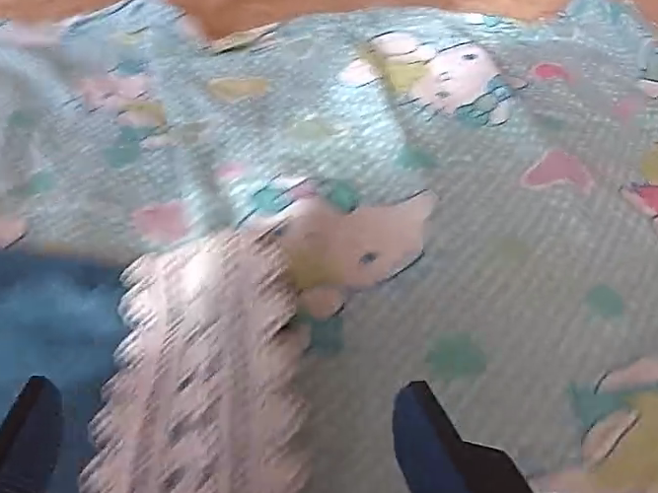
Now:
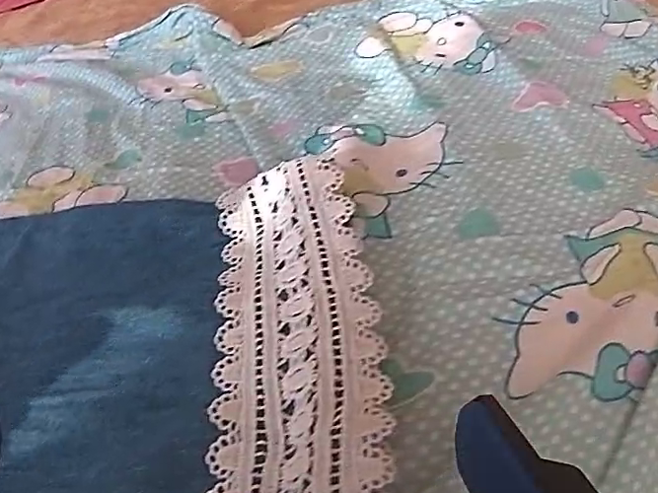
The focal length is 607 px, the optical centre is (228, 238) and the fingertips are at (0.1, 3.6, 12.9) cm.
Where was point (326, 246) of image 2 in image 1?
[242, 370]
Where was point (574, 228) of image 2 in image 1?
[581, 374]
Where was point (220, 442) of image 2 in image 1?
out of view
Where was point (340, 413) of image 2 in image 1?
out of view
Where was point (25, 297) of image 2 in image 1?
out of view
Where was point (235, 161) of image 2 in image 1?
[163, 206]
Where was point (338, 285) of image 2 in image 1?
[250, 434]
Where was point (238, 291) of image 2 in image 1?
[125, 408]
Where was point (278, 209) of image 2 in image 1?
[196, 300]
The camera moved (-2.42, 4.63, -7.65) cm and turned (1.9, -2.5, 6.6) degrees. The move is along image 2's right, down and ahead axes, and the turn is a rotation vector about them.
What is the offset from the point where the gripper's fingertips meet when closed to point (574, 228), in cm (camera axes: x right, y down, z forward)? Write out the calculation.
In image 1: (581, 374)
Lens distortion: too large to triangulate
Estimated depth ≈ 26.5 cm
Right of the camera ≈ 17.1 cm
Down from the camera ≈ -0.5 cm
From the fingertips = (right, down, depth) - fingertips = (17.1, -0.5, 26.5) - (0.1, 3.6, 12.9) = (17.0, -4.1, 13.6) cm
Between the fingers? no
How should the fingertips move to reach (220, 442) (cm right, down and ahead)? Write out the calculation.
In image 1: out of view, so can't triangulate
Estimated depth ≈ 21.5 cm
Right of the camera ≈ -0.3 cm
Down from the camera ≈ 7.5 cm
From the fingertips = (right, down, depth) - fingertips = (-0.3, 7.5, 21.5) - (0.1, 3.6, 12.9) = (-0.4, 3.9, 8.6) cm
Between the fingers? no
